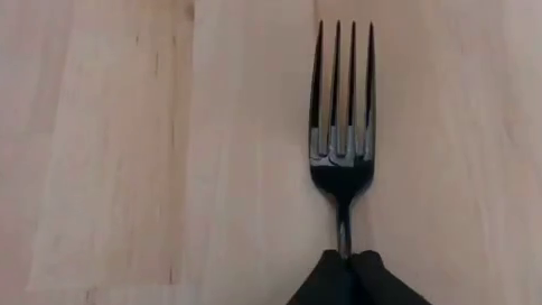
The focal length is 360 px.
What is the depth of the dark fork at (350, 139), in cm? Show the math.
True span ≈ 1.9 cm
Endpoints: (309, 139), (374, 139)
Span in pixels = 374 − 309 = 65 px
Depth = focal length × true span / span in pixels = 360 × 1.9 / 65 = 10.5 cm
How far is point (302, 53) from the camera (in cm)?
11.9
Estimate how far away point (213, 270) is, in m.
0.100
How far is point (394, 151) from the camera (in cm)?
11.1
